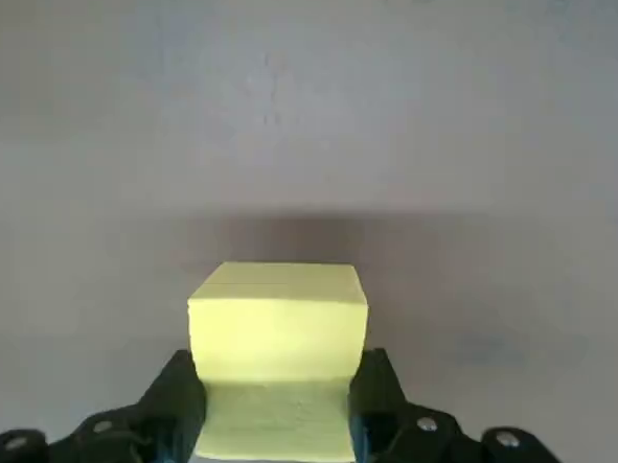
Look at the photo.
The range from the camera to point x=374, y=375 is 0.124 m.
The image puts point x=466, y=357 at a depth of 0.215 m.
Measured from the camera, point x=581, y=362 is 0.215 m away.
